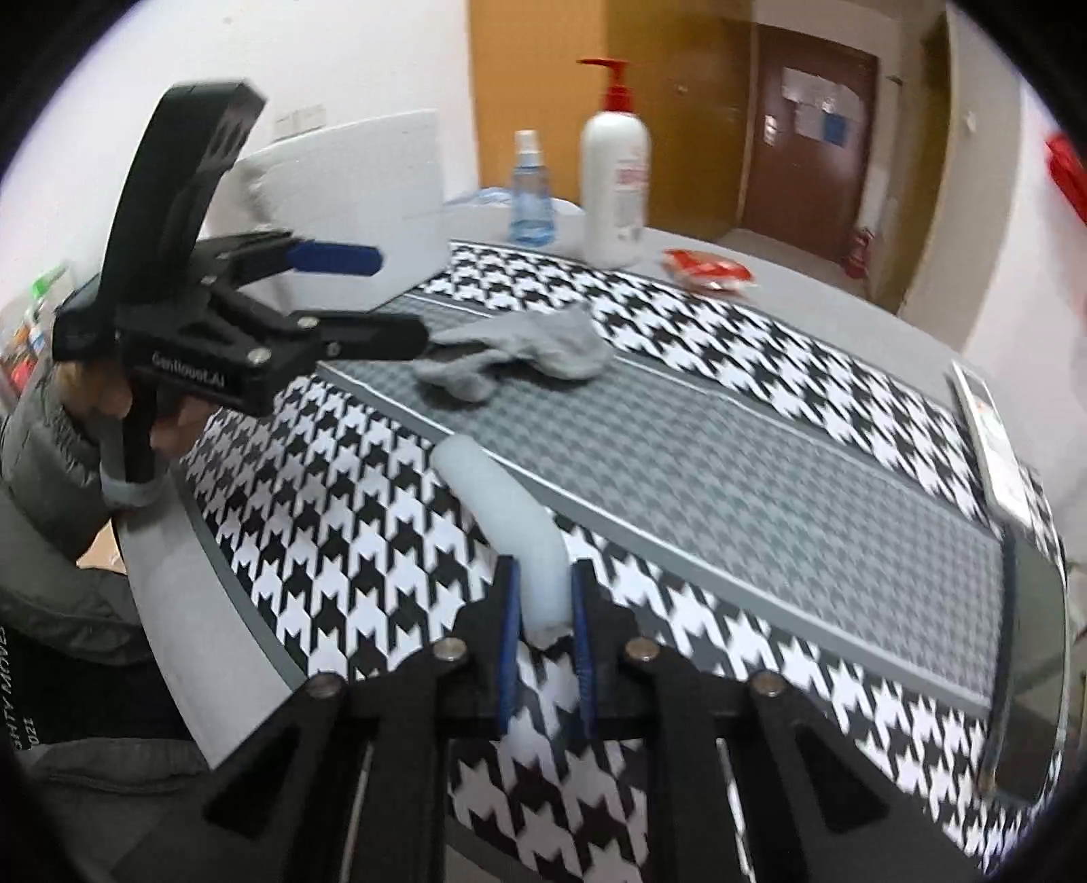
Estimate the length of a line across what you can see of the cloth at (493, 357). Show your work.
Real size ≈ 10.5 cm
Edge pixels: (416, 374), (599, 335)
Size in pixels = √((599 − 416)² + (374 − 335)²) = 187 px
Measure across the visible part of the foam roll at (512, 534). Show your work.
Real size ≈ 2.2 cm
Edge pixels: (491, 546), (549, 514)
Size in pixels = √((549 − 491)² + (546 − 514)²) = 66 px
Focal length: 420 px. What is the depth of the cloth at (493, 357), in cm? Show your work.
Depth = focal length × real size / size in pixels = 420 × 10.5 / 187 = 23.6 cm
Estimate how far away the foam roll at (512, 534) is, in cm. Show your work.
Depth = focal length × real size / size in pixels = 420 × 2.2 / 66 = 14.0 cm
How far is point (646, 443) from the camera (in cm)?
19.4
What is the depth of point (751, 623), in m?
0.132
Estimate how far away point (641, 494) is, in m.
0.175
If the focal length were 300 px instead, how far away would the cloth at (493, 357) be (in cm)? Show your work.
Depth = focal length × real size / size in pixels = 300 × 10.5 / 187 = 16.8 cm
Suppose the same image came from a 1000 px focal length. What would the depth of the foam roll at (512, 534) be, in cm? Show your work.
Depth = focal length × real size / size in pixels = 1000 × 2.2 / 66 = 33.3 cm
